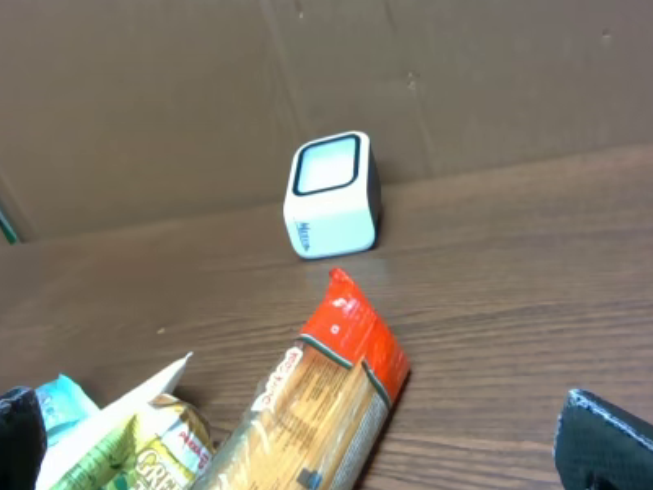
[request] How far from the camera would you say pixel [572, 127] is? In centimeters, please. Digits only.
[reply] 56.1
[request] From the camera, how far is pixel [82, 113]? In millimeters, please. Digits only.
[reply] 792
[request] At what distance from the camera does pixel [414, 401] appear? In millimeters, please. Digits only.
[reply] 346
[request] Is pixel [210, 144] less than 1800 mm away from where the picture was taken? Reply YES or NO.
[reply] YES
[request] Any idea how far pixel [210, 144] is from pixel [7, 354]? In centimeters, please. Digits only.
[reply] 36.6
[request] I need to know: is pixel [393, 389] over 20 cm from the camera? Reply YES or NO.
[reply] YES
